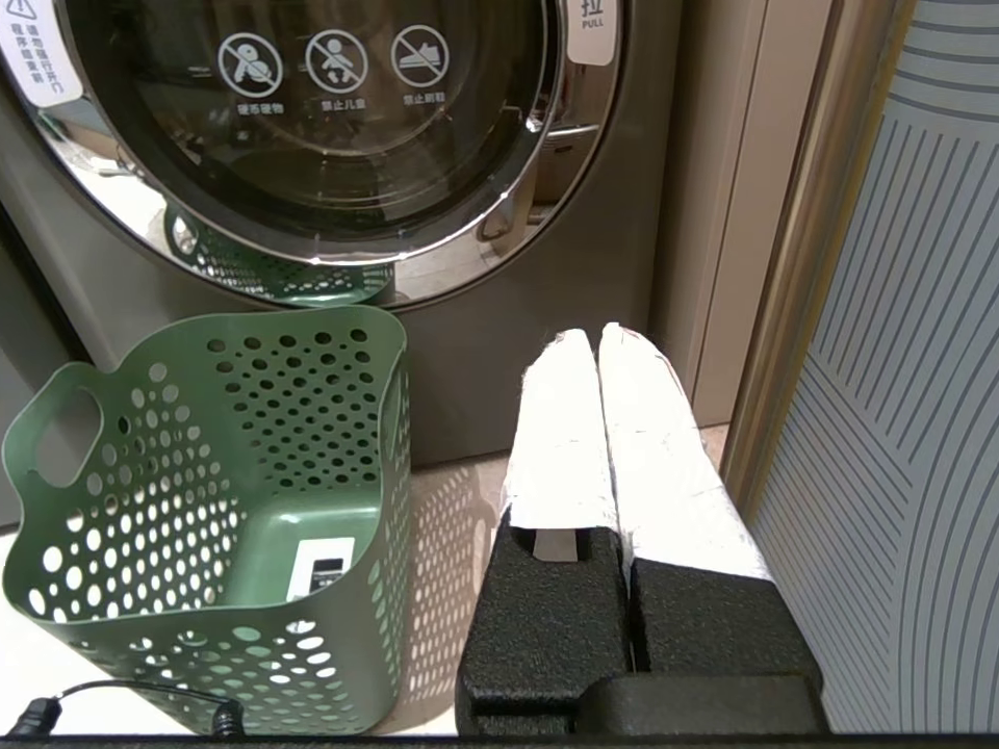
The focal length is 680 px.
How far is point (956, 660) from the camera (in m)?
0.370
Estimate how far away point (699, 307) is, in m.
0.857
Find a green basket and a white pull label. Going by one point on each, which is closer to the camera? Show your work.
Green basket: at (244, 469), depth ≈ 84.3 cm
White pull label: at (45, 60), depth ≈ 54.2 cm
Depths: 54.2 < 84.3
Closer: white pull label
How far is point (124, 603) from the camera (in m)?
0.617
